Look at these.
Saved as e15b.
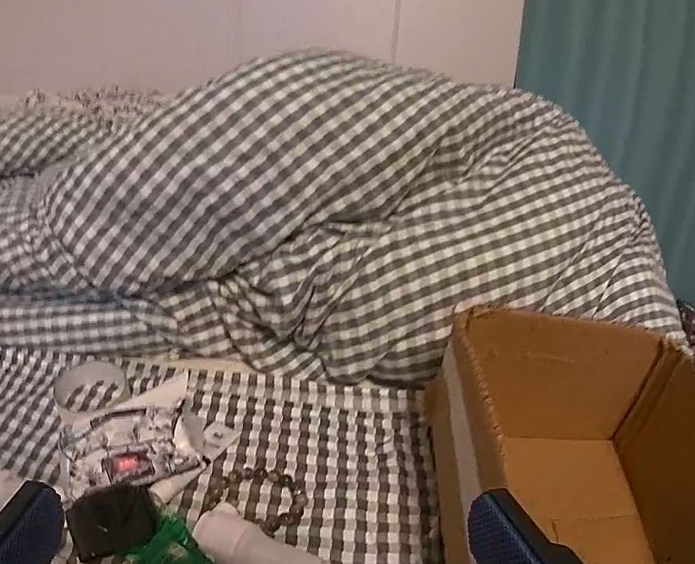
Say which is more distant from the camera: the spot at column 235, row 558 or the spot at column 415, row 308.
The spot at column 415, row 308
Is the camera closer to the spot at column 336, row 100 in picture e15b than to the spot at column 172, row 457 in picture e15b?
No
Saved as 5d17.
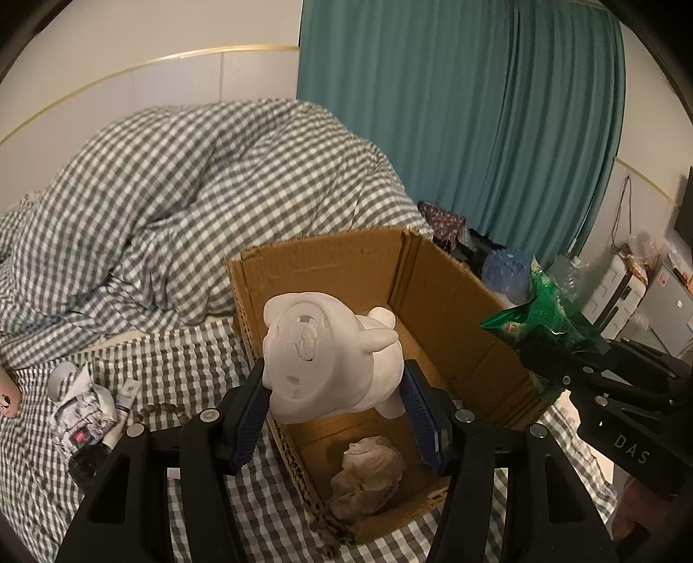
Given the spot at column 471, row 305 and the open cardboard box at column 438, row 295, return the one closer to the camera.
The spot at column 471, row 305
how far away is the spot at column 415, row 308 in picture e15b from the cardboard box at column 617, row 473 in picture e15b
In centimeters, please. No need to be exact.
27 cm
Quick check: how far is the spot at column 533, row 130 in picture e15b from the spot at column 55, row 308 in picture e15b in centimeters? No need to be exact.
61 cm
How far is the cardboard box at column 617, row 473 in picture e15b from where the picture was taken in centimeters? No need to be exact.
42 cm
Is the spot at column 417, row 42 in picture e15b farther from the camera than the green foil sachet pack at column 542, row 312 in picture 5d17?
Yes
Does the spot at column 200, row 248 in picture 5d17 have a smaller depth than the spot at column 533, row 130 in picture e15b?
Yes
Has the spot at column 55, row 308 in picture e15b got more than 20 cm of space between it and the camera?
Yes
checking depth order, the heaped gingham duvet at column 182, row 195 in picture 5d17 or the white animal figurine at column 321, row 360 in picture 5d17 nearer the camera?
The white animal figurine
